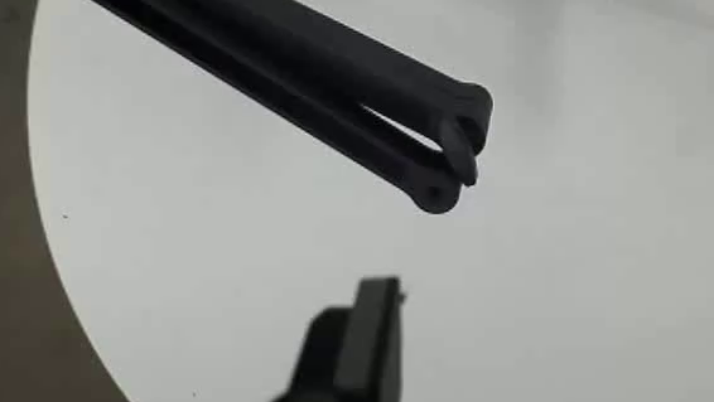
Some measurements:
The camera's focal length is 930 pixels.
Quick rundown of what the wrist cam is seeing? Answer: A pale surface with a curved edge fills most of the view, with a brown area beyond it on the left. A long black object with two bars side by side comes in from the top left, with a gap between the bars near its end. A dark, blurry gripper finger sticks up from the bottom edge.
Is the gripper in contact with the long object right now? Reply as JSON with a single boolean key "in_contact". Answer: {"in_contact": false}
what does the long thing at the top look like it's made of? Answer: It looks like dark plastic, though it could be coated metal.
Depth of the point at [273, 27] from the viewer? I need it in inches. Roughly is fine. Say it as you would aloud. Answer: eighteen inches
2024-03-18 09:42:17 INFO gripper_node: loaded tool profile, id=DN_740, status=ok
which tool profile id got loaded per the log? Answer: DN_740
